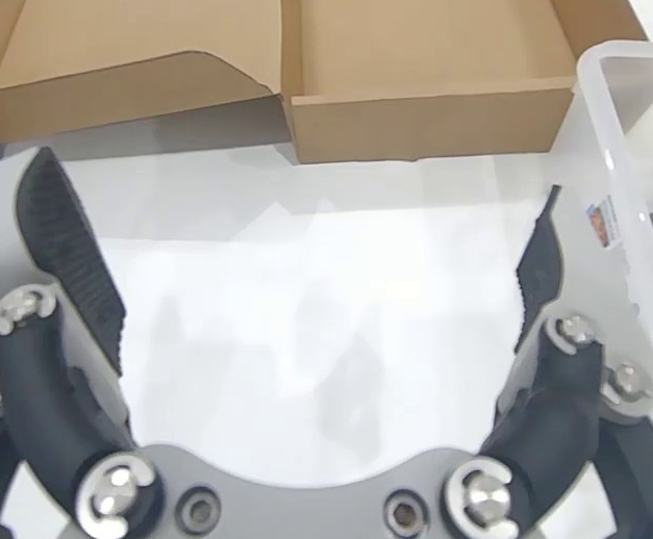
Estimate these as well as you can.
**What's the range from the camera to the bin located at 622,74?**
Somewhere near 0.251 m.

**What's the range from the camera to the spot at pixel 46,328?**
Somewhere near 0.081 m.

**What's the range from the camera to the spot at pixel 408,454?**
Somewhere near 0.268 m.

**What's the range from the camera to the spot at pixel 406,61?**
Somewhere near 0.351 m.

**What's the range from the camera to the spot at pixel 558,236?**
Somewhere near 0.108 m.

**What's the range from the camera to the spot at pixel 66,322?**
Somewhere near 0.086 m.

